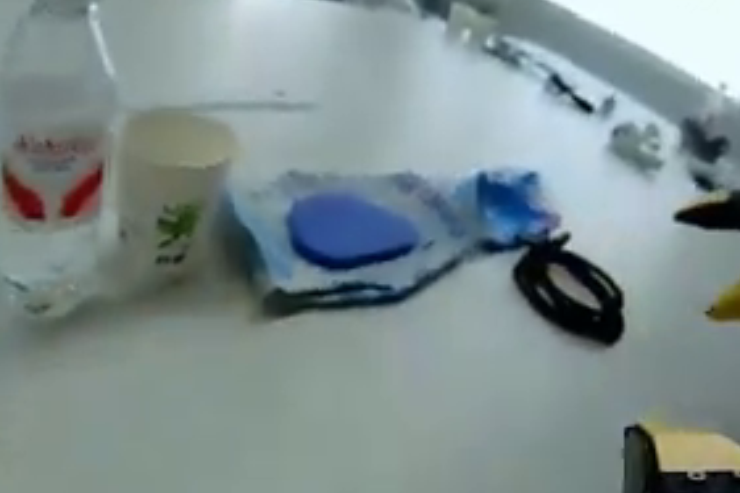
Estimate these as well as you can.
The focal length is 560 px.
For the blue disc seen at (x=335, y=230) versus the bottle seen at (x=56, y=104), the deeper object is the blue disc.
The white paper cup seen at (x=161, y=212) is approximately 0.053m in width.
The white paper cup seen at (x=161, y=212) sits 0.284m from the camera.
